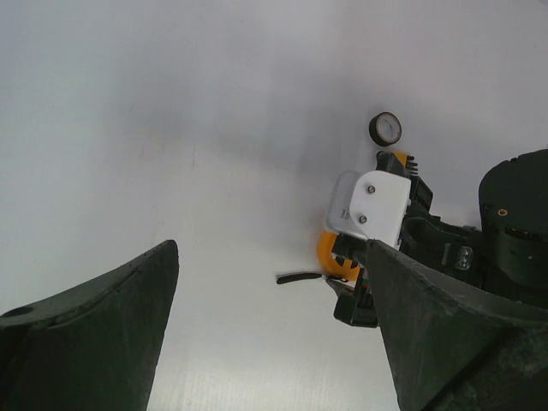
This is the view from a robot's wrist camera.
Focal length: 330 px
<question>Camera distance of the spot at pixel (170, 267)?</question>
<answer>Approximately 0.137 meters.</answer>
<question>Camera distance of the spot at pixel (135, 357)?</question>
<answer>Approximately 0.103 meters.</answer>
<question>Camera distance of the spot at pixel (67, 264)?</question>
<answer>Approximately 0.284 meters.</answer>
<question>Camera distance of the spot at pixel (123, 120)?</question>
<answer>Approximately 0.314 meters.</answer>
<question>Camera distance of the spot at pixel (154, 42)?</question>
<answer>Approximately 0.334 meters.</answer>
